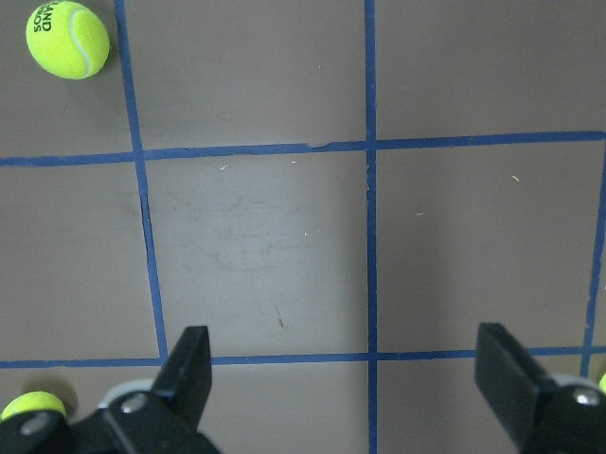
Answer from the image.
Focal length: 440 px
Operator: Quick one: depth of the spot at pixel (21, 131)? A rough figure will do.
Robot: 0.45m
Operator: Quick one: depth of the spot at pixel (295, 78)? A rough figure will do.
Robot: 0.44m
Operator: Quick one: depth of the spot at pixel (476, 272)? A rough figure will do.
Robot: 0.48m
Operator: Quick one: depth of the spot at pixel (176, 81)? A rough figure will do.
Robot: 0.44m
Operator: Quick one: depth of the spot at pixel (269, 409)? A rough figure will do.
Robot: 0.52m
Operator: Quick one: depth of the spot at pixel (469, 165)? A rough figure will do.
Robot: 0.45m
